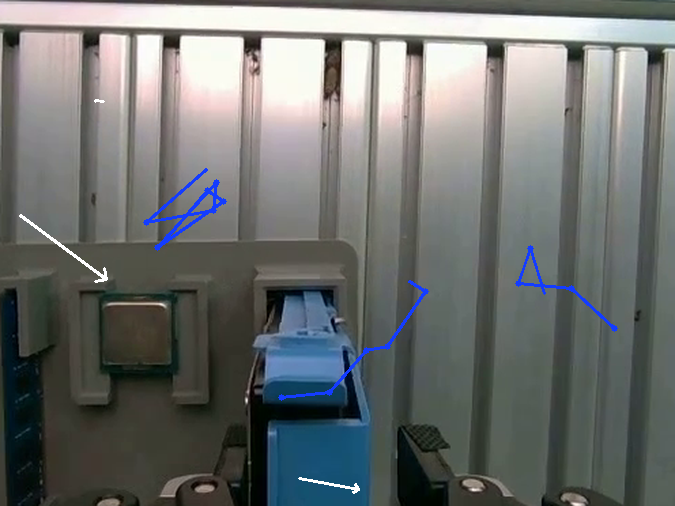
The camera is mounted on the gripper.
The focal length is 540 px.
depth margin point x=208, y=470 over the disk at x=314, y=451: 152 mm
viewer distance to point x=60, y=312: 249 mm
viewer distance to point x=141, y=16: 256 mm
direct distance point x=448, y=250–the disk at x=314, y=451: 180 mm
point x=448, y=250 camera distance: 274 mm
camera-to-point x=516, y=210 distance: 276 mm
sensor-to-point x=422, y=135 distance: 269 mm
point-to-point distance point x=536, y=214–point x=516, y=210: 10 mm
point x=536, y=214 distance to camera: 277 mm
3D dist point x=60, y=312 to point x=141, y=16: 150 mm
